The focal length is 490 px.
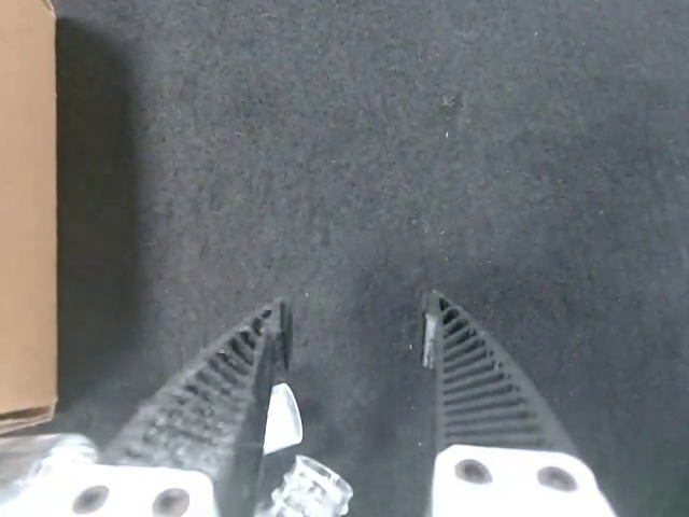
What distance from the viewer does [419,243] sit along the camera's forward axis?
0.585 ft

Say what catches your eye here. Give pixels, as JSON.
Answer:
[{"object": "box", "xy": [27, 215]}]

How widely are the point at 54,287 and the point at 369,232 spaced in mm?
110

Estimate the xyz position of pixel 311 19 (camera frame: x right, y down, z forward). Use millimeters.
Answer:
(-11, -95, 199)

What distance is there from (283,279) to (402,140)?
0.228ft

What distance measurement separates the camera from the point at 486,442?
90mm

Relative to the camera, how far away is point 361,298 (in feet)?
0.57

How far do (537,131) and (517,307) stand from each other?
0.225 feet

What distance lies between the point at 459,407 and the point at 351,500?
3.21 inches

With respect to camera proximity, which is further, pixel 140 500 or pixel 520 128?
pixel 520 128

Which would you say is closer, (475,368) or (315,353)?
(475,368)

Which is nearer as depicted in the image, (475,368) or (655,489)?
(475,368)

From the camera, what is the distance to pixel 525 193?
18.3cm

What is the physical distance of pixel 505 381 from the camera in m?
0.10

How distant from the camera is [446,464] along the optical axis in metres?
0.08

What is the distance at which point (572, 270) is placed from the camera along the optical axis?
176 millimetres

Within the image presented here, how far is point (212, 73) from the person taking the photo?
0.19 m

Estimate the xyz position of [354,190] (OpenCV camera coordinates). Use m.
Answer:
(0.006, -0.024, 0.183)
